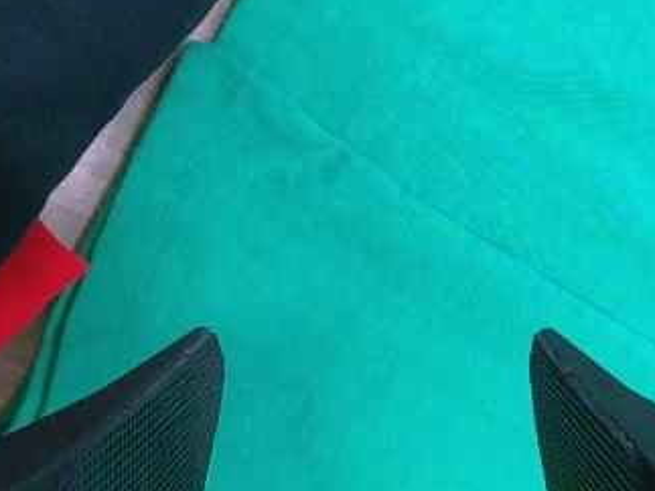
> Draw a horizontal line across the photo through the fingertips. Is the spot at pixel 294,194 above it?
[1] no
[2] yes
2
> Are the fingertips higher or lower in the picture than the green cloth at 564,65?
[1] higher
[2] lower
2
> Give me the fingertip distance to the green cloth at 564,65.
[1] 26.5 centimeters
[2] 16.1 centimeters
2
